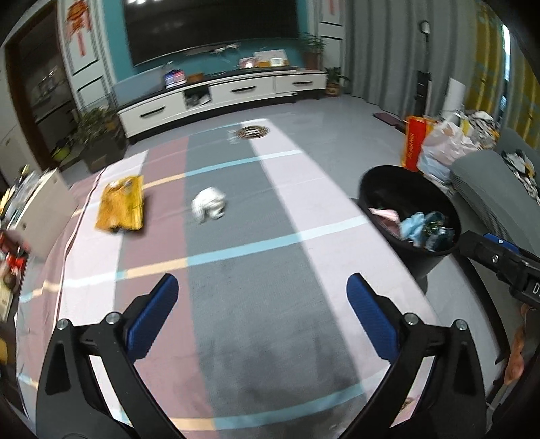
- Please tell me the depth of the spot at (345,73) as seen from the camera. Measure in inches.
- 78.8 in
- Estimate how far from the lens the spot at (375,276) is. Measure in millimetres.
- 226 mm
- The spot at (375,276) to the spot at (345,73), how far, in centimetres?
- 274.5 cm
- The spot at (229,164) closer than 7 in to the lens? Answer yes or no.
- No
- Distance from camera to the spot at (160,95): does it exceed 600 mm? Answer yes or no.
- Yes
